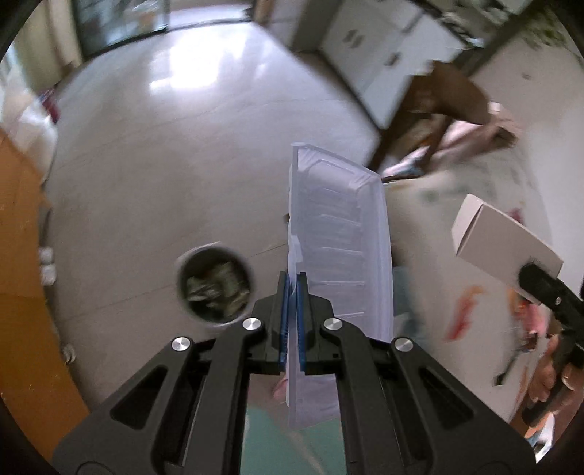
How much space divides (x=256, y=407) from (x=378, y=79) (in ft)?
5.952

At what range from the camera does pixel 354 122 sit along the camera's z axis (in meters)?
1.276

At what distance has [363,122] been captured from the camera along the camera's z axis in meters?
1.301

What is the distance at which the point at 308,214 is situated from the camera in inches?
5.75

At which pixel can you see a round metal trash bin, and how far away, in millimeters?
[214, 285], 617 millimeters

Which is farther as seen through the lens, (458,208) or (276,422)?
(276,422)

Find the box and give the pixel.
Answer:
[504,238]

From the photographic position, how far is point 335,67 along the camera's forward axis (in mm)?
1355

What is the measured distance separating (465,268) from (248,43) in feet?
6.382

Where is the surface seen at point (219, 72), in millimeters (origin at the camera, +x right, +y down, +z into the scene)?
(-462, -992, 1117)

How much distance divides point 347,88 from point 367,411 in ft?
5.810

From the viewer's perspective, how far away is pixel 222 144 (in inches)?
37.97

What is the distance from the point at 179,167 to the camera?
874mm

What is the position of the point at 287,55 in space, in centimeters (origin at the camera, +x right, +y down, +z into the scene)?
(-4.1, -133.4, 135.0)

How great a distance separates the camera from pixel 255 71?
1196mm

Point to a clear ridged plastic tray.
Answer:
[339, 241]

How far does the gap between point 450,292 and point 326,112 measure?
128.7 cm

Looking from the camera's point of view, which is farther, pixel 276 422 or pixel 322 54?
pixel 322 54

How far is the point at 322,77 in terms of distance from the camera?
4.431ft

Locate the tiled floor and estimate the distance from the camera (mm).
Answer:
(183, 146), 906 mm

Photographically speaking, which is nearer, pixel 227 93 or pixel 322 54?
pixel 227 93
